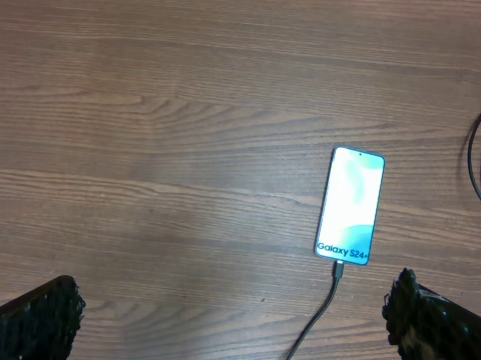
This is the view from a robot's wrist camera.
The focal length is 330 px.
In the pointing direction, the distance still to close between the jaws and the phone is 0.337m.
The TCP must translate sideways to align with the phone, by 0.160m to the right.
